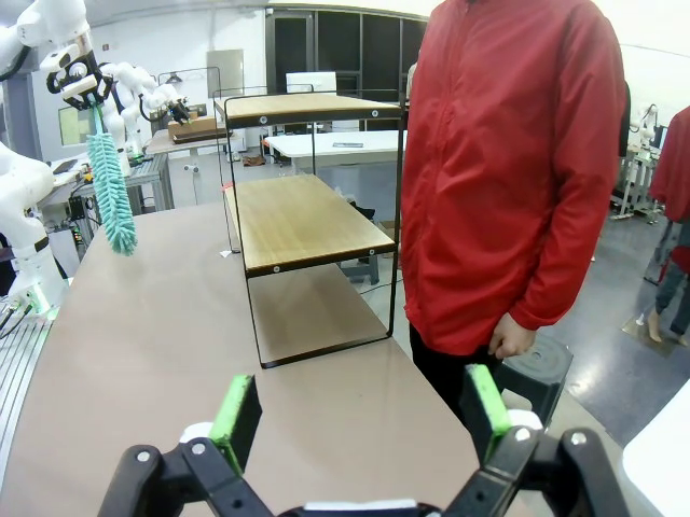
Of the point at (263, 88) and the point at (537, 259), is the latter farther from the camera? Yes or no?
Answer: No
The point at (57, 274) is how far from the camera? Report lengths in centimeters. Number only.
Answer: 89.6
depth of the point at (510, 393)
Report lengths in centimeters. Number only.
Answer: 119.1
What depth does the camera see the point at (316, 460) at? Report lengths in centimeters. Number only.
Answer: 40.2
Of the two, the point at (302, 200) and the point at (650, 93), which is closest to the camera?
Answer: point at (302, 200)
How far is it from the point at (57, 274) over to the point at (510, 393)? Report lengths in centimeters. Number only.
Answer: 146.9
